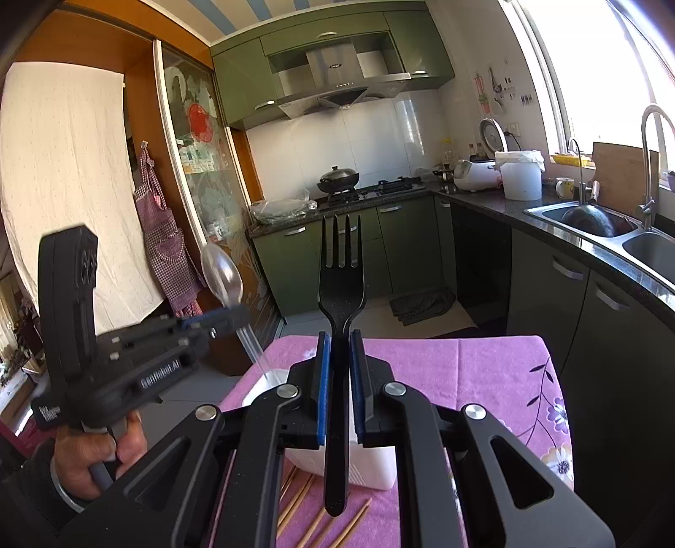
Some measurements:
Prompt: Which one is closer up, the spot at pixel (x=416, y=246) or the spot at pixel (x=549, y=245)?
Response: Looks like the spot at pixel (x=549, y=245).

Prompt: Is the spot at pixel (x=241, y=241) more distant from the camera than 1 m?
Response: yes

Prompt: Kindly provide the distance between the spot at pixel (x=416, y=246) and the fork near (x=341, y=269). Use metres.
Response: The distance is about 1.72 m.

